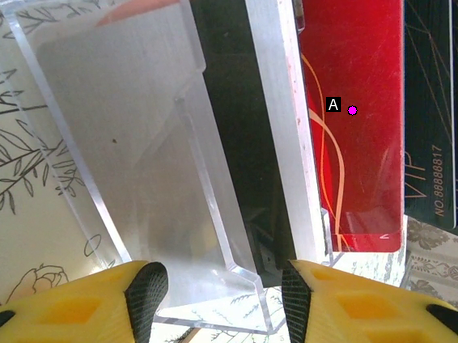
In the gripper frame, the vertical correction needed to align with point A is 4.7 centimetres up.
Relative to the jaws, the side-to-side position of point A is 3.5 centimetres right.
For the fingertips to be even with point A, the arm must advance 1.2 centimetres.
